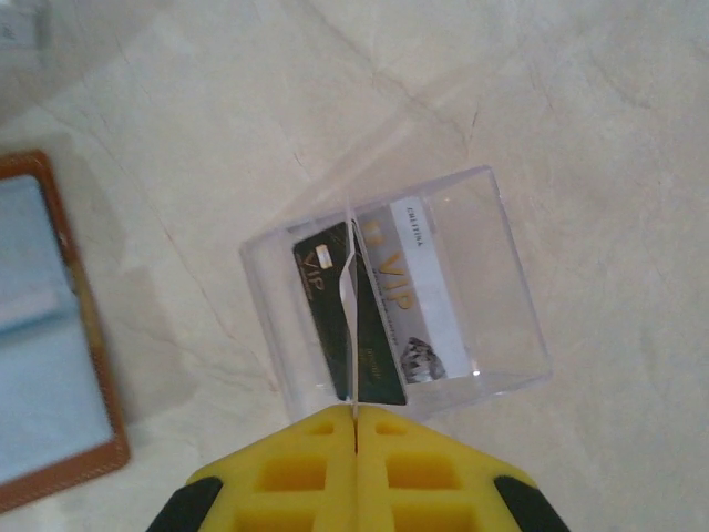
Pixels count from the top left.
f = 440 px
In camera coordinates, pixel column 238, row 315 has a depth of 23.0 cm.
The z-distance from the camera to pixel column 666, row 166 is 30.4 cm.
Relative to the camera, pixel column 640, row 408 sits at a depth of 28.3 cm.
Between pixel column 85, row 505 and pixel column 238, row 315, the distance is 11.4 cm.
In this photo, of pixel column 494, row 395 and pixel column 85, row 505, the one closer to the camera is pixel column 85, row 505.
